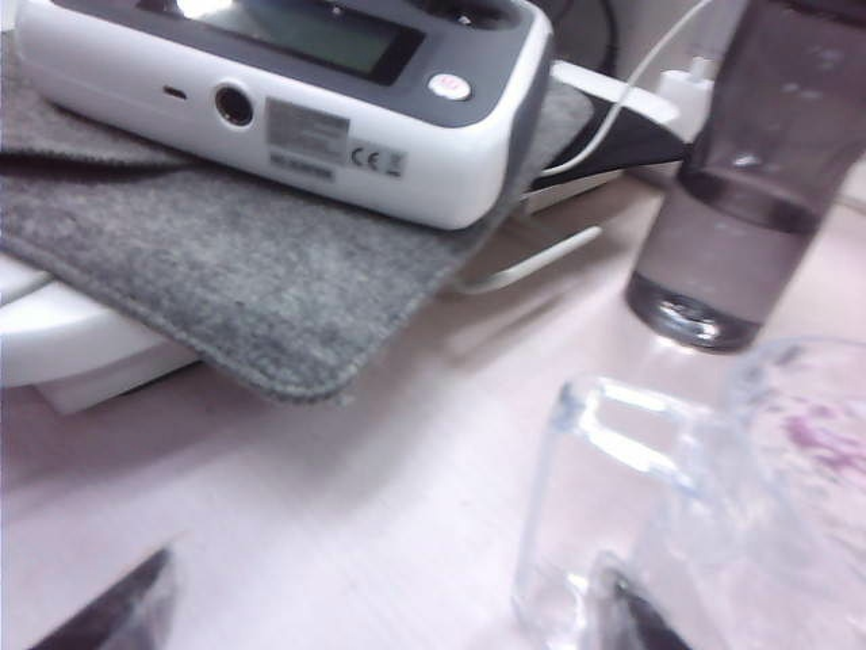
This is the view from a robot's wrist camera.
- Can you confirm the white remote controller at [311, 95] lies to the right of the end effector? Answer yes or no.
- no
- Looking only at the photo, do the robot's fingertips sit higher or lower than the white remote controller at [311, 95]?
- lower
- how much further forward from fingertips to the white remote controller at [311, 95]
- approx. 13.0 centimeters
